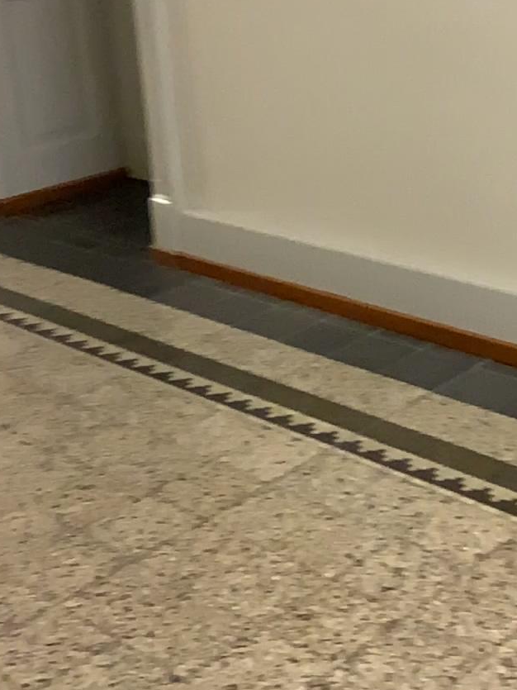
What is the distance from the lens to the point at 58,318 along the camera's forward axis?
430cm

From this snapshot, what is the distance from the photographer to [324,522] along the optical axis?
3009 millimetres

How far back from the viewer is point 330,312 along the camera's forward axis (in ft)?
13.4

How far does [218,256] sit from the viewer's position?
445 centimetres

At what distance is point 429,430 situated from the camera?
11.0ft

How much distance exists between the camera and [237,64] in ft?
13.7

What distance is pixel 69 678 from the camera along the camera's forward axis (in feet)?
8.44

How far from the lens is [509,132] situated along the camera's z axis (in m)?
3.46

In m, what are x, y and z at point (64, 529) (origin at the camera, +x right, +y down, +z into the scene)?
(-0.44, 0.41, 3.08)

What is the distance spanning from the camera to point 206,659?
258 cm
